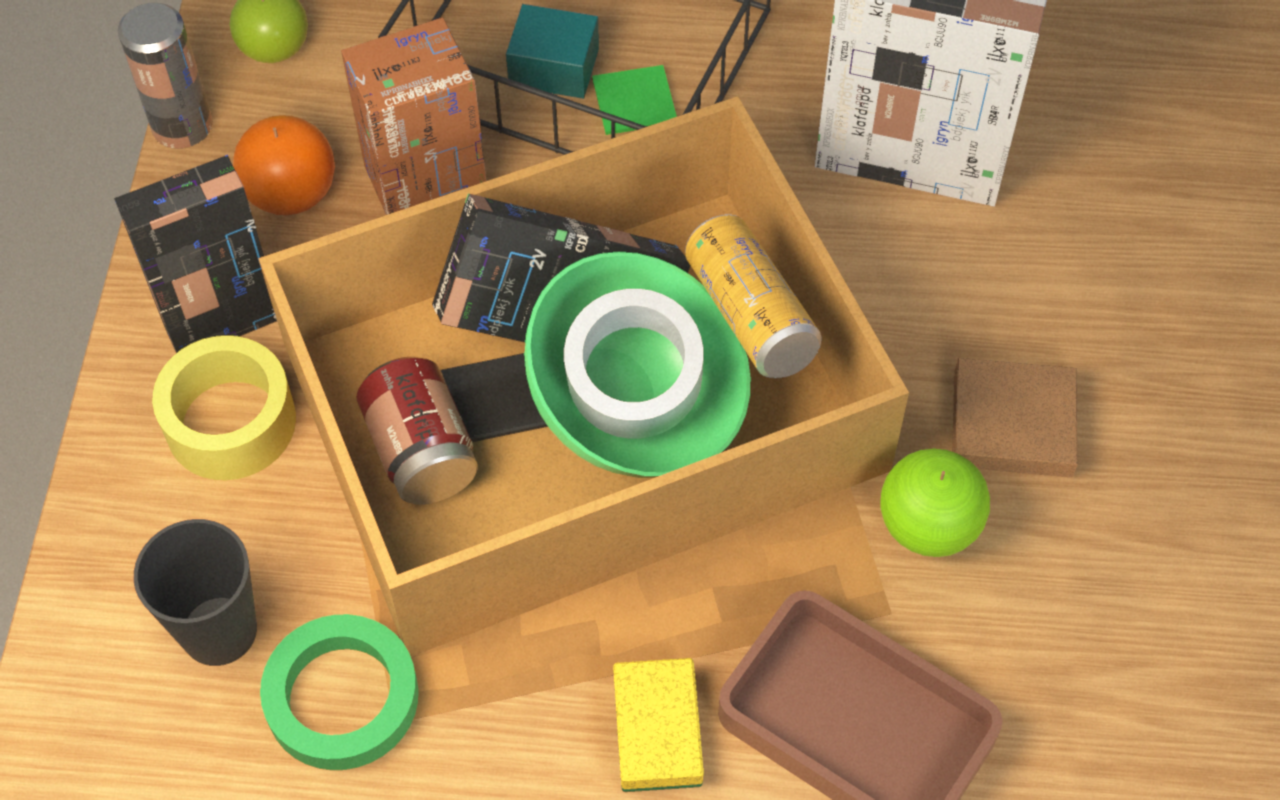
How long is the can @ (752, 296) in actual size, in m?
0.14
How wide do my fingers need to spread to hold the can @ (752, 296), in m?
0.05
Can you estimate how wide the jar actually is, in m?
0.07
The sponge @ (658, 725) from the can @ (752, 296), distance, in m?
0.32
